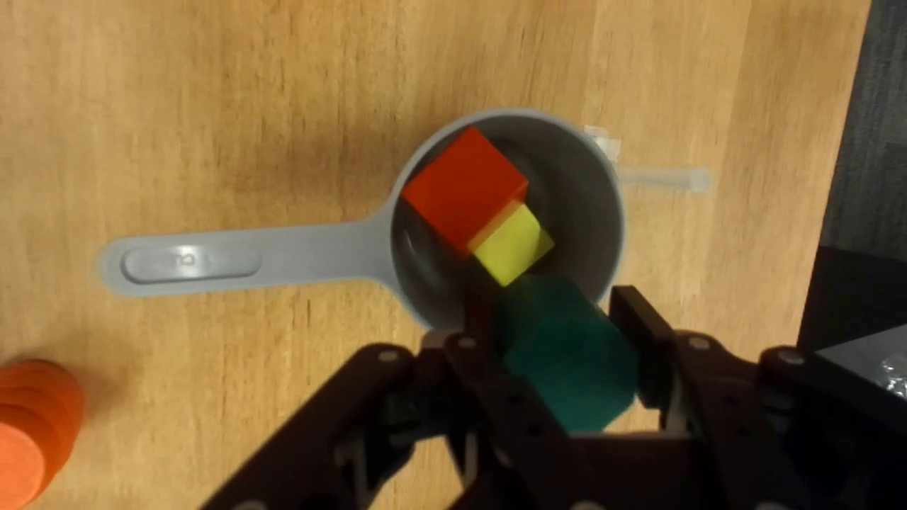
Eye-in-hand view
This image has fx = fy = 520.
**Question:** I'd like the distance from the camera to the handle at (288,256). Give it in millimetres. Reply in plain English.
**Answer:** About 163 mm from the camera.

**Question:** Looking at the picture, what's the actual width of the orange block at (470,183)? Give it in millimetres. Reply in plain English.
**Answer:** Roughly 32 mm.

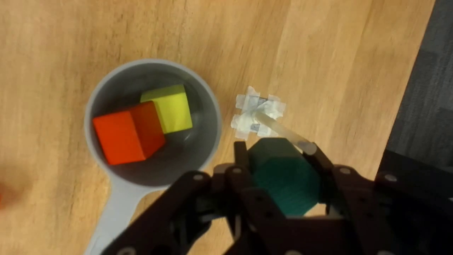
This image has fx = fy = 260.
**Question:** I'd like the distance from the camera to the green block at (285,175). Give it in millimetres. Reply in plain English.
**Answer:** About 135 mm from the camera.

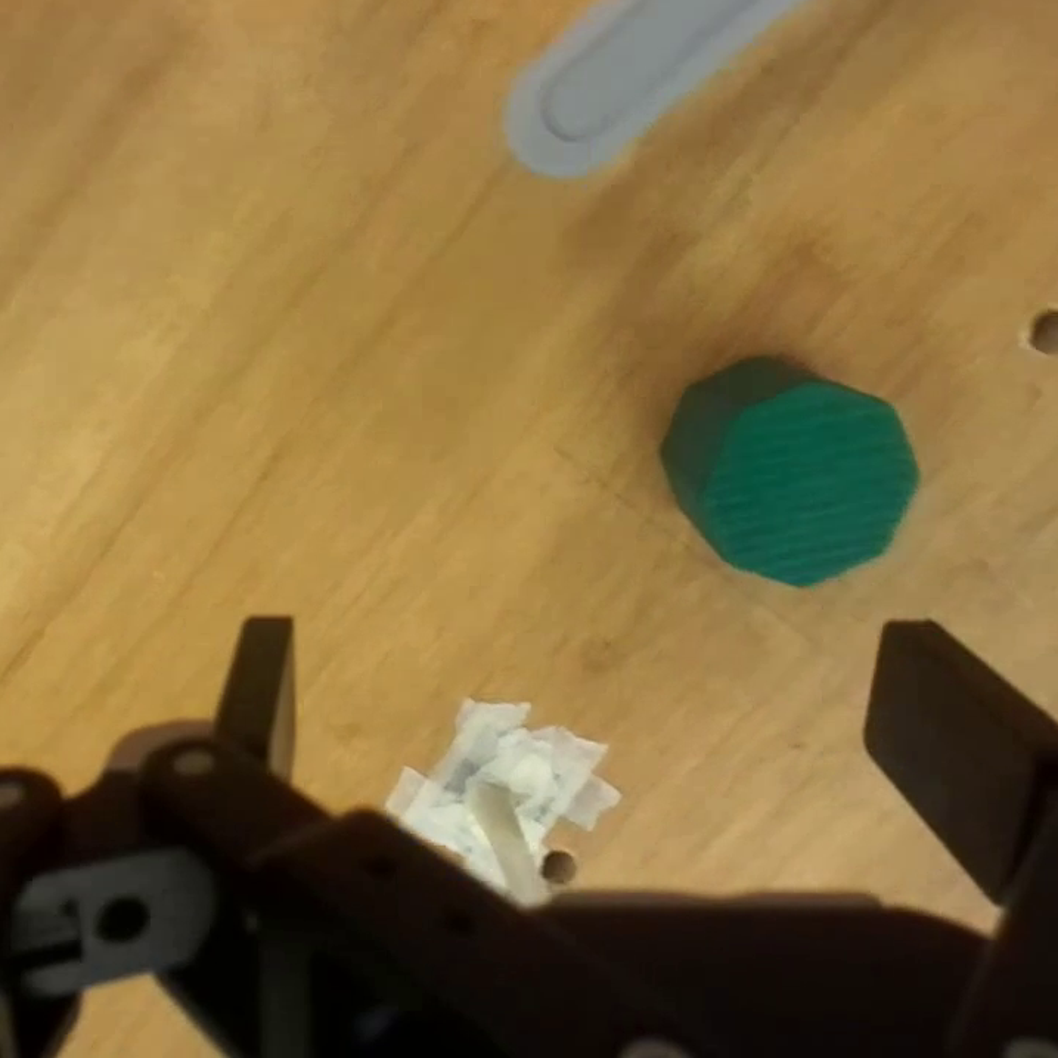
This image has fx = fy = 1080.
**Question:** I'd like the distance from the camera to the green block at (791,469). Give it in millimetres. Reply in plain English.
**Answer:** About 195 mm from the camera.

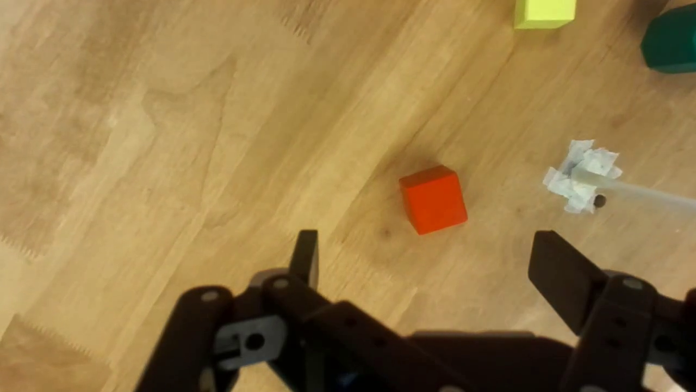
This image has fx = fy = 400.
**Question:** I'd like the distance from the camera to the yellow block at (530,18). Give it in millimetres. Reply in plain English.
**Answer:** About 223 mm from the camera.

